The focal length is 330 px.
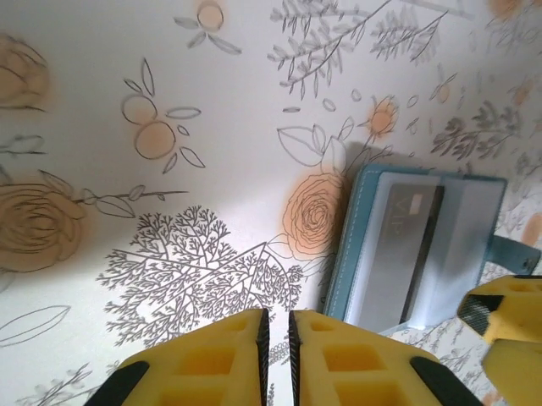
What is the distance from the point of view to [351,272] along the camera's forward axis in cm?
15.6

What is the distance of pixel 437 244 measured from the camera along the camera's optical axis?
0.194m

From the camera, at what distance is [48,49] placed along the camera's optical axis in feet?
0.273

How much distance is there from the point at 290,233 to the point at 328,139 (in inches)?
1.69

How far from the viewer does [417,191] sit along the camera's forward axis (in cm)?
16.8

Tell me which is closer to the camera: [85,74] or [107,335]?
[85,74]

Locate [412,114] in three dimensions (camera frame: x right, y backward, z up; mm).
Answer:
(70, -166, 45)

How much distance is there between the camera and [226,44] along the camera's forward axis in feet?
0.351

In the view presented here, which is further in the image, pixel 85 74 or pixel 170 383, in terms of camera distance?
pixel 85 74

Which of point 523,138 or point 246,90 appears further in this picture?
point 523,138

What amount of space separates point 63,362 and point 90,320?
0.050ft

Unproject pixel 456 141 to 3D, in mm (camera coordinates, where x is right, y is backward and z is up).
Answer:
(107, -193, 36)

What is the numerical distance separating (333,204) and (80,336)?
4.32 inches

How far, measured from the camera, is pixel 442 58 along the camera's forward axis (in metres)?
0.167

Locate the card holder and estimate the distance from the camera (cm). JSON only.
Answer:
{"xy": [415, 245], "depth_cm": 18.0}

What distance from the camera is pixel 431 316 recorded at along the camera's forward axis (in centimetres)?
20.7

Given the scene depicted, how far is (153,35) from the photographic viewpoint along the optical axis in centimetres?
9.5

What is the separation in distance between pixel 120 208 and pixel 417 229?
147mm
